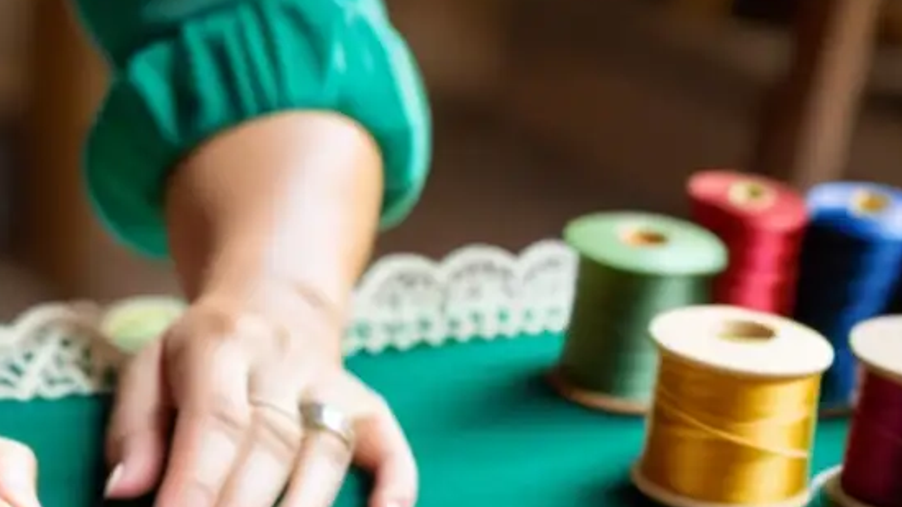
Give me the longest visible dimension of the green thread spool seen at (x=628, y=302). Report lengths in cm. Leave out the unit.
6.9
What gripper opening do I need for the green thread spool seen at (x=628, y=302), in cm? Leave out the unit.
4.5
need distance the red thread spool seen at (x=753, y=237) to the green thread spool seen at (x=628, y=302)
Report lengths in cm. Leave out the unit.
5.1
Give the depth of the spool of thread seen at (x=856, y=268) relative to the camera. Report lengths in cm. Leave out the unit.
84.9
